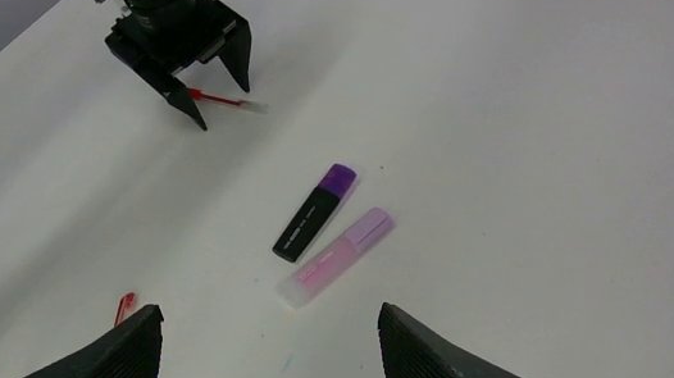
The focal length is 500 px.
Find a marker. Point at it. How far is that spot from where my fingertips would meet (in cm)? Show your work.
Where the fingertips would meet: pixel (267, 319), depth ≈ 14.9 cm
Marker: pixel (333, 256), depth ≈ 41.9 cm
Forward = object depth - fingertip depth = 41.9 - 14.9 = 27.0 cm
Right of the fingertips ≈ 5.2 cm
Down from the fingertips ≈ -1.4 cm
Distance = √(forward² + right² + down²) = √(27.0² + 5.2² + (-1.4)²) = 27.5 cm
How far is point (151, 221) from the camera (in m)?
0.481
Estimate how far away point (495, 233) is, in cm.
42.5
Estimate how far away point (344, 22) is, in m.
0.593
